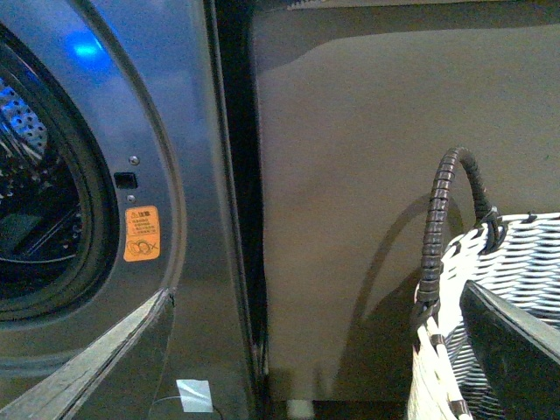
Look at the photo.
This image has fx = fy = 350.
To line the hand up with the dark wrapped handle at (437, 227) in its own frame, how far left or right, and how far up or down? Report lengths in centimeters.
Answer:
8.4 centimeters right; 3.9 centimeters down
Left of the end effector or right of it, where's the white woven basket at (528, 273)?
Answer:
right
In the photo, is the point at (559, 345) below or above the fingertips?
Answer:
below
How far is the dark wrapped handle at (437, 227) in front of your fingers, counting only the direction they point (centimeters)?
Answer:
9.6 centimeters
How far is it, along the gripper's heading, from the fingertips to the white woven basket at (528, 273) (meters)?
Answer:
0.191 meters
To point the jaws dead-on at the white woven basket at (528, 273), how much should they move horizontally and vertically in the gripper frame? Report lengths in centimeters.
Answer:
23.7 centimeters right; 15.2 centimeters down
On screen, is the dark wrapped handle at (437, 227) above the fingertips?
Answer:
yes
